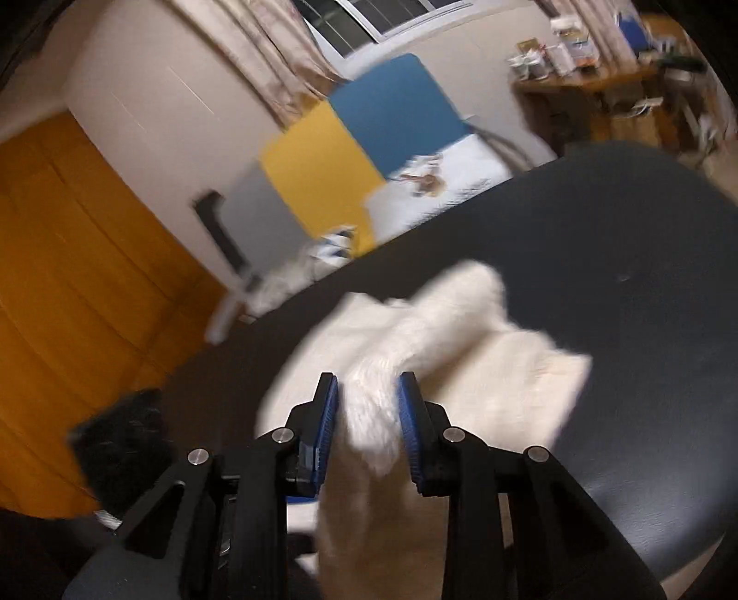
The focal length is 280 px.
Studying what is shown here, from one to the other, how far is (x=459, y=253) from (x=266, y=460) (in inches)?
15.36

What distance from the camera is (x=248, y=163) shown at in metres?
1.279

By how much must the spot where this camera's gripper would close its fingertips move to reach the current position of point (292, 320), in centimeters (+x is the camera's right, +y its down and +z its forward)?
(-15.8, -1.5, 47.6)

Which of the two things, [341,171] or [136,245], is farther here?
[136,245]

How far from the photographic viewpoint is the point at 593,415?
0.516 feet

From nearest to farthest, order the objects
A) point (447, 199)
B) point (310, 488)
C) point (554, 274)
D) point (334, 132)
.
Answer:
1. point (310, 488)
2. point (554, 274)
3. point (447, 199)
4. point (334, 132)

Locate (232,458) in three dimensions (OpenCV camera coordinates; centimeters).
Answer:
(-4.3, 4.8, 7.6)

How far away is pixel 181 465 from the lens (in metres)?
0.063

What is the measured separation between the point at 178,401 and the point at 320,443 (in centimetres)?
101.1

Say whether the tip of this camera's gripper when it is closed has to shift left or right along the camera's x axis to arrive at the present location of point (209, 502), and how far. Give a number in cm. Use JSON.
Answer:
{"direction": "left", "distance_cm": 4.4}

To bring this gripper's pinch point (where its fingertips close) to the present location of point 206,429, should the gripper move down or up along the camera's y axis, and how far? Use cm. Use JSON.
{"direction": "down", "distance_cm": 23.7}

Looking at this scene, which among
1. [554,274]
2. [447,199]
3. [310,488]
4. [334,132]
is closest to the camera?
[310,488]

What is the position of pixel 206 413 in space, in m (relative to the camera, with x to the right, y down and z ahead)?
(-0.391, 0.255, 0.595)

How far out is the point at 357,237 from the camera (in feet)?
3.698

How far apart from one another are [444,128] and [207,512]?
1163mm

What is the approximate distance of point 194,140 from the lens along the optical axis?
1155 mm

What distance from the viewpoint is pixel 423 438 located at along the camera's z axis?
0.085 metres

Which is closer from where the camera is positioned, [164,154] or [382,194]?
[382,194]

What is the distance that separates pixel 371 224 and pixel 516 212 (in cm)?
65.2

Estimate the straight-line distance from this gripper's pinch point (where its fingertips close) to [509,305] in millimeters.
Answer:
225

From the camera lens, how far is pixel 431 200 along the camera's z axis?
797 millimetres

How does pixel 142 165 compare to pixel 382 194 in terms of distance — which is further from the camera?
pixel 142 165

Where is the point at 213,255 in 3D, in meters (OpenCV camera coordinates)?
(-1.000, -0.364, 1.668)

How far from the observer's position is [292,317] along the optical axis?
2.026 feet

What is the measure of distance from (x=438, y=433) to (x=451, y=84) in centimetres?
144.5

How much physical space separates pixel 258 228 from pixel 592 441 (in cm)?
137.2

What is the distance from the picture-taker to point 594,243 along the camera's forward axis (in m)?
0.246
